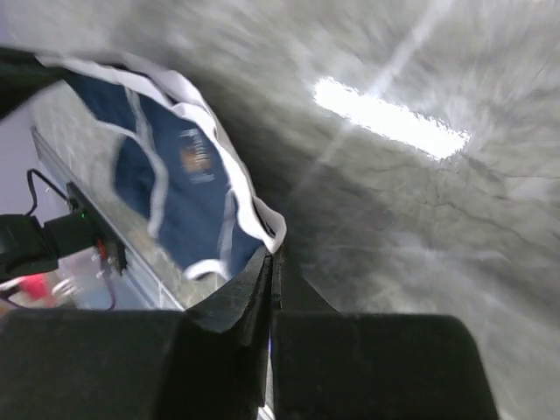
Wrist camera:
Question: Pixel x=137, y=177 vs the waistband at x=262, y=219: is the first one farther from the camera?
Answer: Yes.

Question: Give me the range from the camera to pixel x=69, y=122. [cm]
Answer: 48.7 cm.

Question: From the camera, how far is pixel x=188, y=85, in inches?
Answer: 8.2 in.

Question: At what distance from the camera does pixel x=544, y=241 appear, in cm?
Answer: 12.1 cm.

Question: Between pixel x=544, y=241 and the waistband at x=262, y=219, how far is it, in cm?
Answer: 11.3 cm.

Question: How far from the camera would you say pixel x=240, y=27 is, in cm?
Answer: 19.1 cm.

